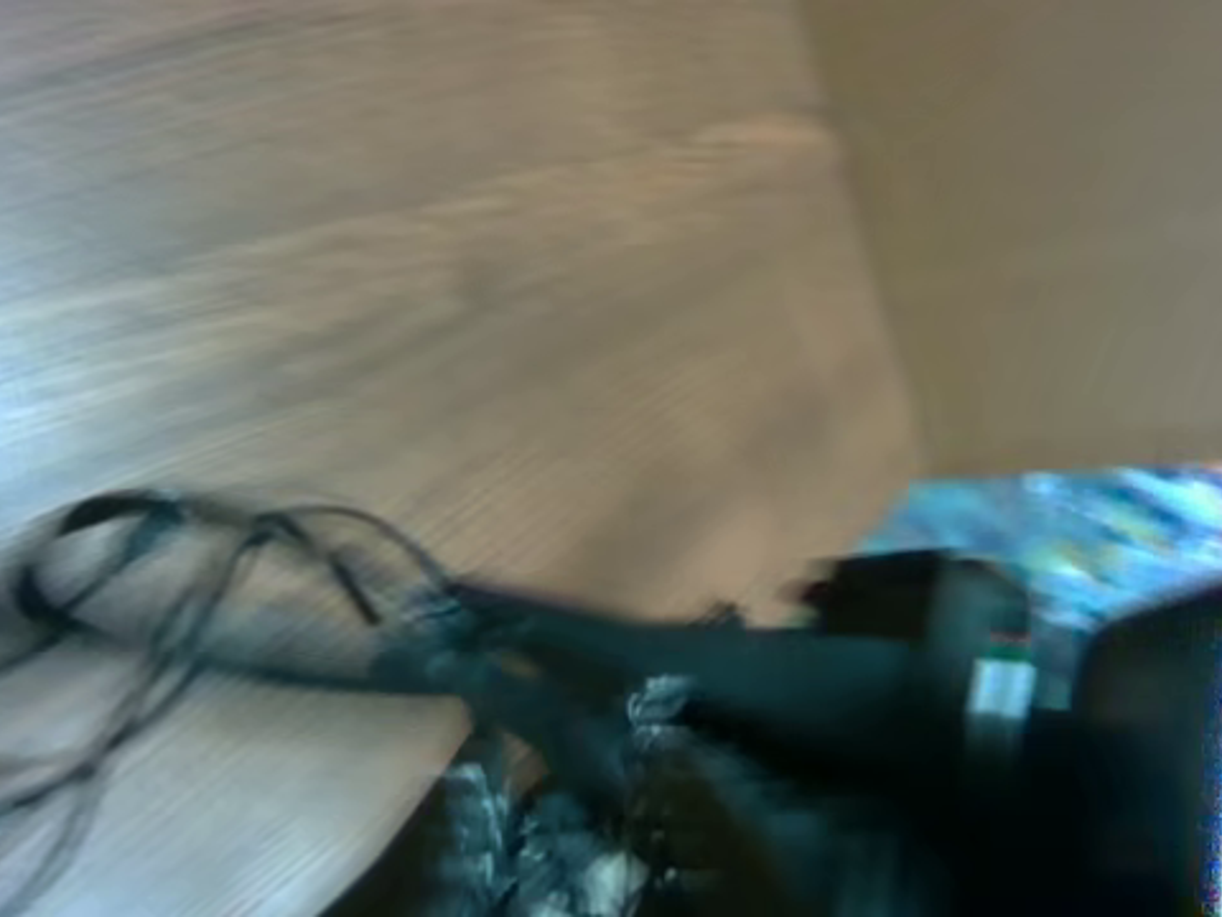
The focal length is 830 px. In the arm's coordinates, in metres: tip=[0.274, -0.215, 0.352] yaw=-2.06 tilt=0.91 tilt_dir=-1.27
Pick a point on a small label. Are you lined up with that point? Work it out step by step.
Small label: pixel (1006, 691)
Spot straight below the gripper: (25, 615)
Gap right in the picture ≈ 0.090 m
Gap up in the picture ≈ 0.001 m
Picture right, in the arm's axes = (cos(yaw), sin(yaw)) = (cos(-2.06), sin(-2.06)) = (-0.470, -0.883)
Picture up, in the arm's axes = (-sin(yaw), cos(yaw)) = (0.883, -0.470)
Move = gap right * picture right + gap up * picture up = 0.090 * (-0.470, -0.883) + 0.001 * (0.883, -0.470) = (-0.041, -0.080) m
Goal = tip + move = (0.274, -0.215) + (-0.041, -0.080) = (0.233, -0.295) m
Length of the move = sqrt((-0.041)^2 + (-0.080)^2) = 0.090 m
Lined up (within 0.02 m)? 0.090 >= 0.02, so no
